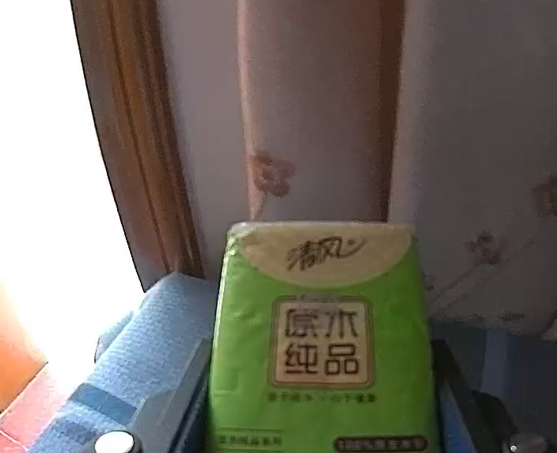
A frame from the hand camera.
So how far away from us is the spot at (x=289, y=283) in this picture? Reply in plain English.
Somewhere near 10.9 centimetres.
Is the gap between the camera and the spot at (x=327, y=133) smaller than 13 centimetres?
No.
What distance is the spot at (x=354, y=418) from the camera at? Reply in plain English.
That's 8.7 centimetres.
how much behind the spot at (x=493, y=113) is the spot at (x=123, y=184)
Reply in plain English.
By about 15.6 centimetres.
